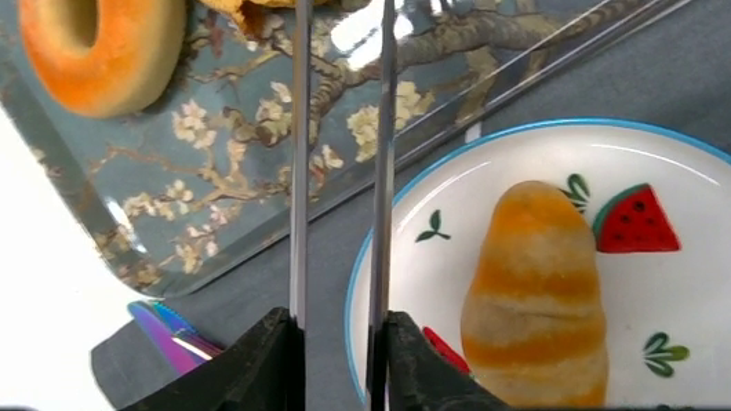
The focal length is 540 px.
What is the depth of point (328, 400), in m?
0.311
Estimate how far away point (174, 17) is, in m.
0.256
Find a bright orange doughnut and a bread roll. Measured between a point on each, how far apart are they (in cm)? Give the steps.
Bright orange doughnut: at (91, 11), depth ≈ 26.1 cm
Bread roll: at (535, 299), depth ≈ 21.9 cm
Gap across the image ≈ 24.4 cm
Depth gap = 26.1 − 21.9 = 4.2 cm
Distance = √(gap across the image² + depth gap²) = √(24.4² + 4.2²) = 24.8 cm
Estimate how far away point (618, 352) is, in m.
0.248
